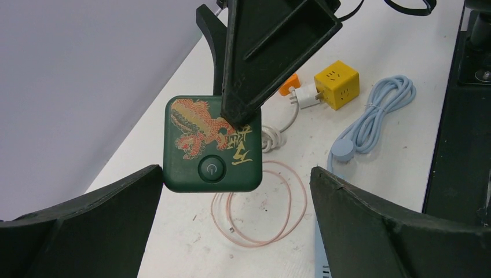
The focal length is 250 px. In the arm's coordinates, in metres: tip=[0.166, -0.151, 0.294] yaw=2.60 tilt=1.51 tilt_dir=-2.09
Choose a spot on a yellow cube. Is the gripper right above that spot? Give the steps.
Yellow cube: at (338, 79)
Where the gripper would land: (235, 170)
Offset right in the image ≈ 0.103 m
Offset up in the image ≈ 0.287 m
Image right, in the arm's axes = (cos(yaw), sin(yaw)) = (cos(2.60), sin(2.60)) = (-0.857, 0.516)
Image up, in the arm's axes = (-sin(yaw), cos(yaw)) = (-0.516, -0.857)
Move = offset right · image right + offset up · image up = 0.103 · (-0.857, 0.516) + 0.287 · (-0.516, -0.857) = (-0.236, -0.193) m
Goal = tip + move = (0.166, -0.151) + (-0.236, -0.193) = (-0.070, -0.344) m
Length of the move = √((-0.236)² + (-0.193)²) = 0.305 m
Lined up (within 0.02 m)? 0.305 ≥ 0.02, so no
